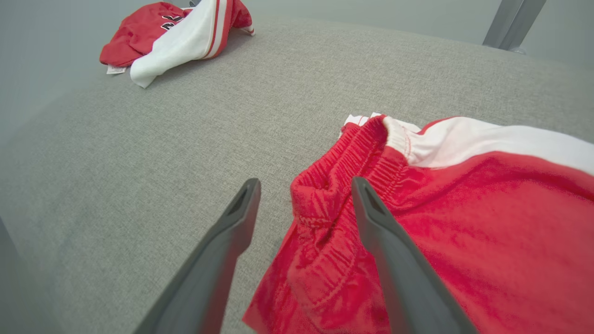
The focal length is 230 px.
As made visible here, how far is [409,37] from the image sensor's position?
26.5 cm

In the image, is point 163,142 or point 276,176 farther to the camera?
point 163,142

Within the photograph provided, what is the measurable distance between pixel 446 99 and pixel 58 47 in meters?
0.882

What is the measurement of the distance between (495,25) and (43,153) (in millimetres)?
725

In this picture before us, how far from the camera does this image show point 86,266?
6.76 inches

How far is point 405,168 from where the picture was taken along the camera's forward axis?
0.130m

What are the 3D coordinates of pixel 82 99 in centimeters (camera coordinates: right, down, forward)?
(-29.1, -9.1, 30.0)

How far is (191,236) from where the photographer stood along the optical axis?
16.3cm

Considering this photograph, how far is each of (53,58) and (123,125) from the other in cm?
59.9

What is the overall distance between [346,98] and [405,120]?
5.7 centimetres

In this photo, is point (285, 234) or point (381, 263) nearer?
point (381, 263)

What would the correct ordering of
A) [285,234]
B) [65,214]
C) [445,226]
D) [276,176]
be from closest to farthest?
[445,226], [285,234], [276,176], [65,214]

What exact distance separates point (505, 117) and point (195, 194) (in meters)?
0.257

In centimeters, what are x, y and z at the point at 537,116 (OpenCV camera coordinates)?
(19.6, -4.1, 17.7)

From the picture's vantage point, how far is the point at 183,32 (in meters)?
0.268

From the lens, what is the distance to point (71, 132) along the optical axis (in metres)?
0.265

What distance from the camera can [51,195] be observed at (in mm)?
219

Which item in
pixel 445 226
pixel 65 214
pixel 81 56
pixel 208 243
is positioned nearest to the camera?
pixel 208 243

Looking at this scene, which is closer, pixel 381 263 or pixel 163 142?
pixel 381 263

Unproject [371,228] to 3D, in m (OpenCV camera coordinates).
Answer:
(0.027, 0.023, 0.083)

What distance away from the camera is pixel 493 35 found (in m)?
0.412

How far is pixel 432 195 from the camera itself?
0.128 metres

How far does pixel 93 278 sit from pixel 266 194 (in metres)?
0.145
